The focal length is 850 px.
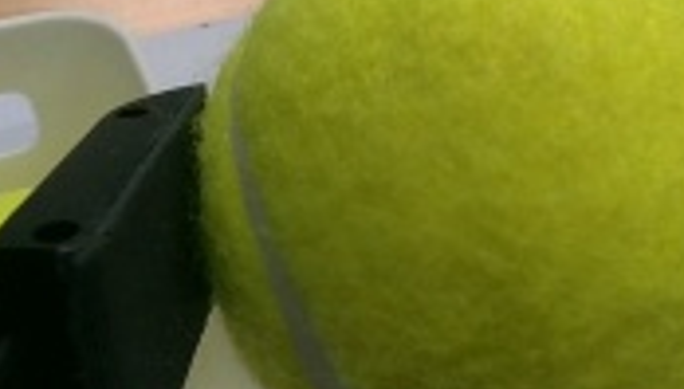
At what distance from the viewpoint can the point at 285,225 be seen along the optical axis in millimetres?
85

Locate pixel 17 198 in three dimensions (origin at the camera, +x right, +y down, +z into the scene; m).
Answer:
(-0.085, 0.001, 0.236)

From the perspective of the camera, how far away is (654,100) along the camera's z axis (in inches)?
2.93

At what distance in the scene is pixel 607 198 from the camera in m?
0.073

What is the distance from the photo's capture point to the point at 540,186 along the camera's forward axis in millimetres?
74

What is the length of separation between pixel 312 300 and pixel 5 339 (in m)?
0.028

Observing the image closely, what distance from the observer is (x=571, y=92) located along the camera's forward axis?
74mm

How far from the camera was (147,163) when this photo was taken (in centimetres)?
9.1

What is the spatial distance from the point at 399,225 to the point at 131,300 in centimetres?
2.7

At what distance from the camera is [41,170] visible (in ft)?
0.877

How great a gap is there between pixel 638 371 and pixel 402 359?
0.022 m

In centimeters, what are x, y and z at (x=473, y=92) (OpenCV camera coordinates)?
(1.2, -0.9, 7.5)

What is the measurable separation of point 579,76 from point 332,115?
0.023 meters

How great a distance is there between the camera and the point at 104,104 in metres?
0.252

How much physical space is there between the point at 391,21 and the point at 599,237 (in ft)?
0.089

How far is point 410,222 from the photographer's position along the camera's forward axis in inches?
3.04

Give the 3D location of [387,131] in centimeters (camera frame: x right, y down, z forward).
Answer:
(0.4, -0.6, 7.8)

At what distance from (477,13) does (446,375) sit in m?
0.034
